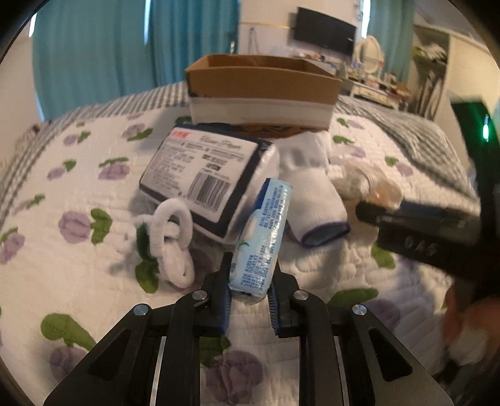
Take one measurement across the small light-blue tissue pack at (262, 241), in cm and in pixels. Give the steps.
Actual size ≈ 2.1 cm
Edge pixels: (240, 235), (280, 246)
Size in the image = √((280 − 240)² + (246 − 235)²) = 41 px
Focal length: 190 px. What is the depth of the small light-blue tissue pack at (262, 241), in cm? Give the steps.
Distance = focal length × actual size / size in the image = 190 × 2.1 / 41 = 9.7 cm
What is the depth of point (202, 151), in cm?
14.6
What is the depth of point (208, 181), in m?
0.135
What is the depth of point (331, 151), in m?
0.273
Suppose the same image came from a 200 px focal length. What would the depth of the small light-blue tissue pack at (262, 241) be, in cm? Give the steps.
Distance = focal length × actual size / size in the image = 200 × 2.1 / 41 = 10.2 cm
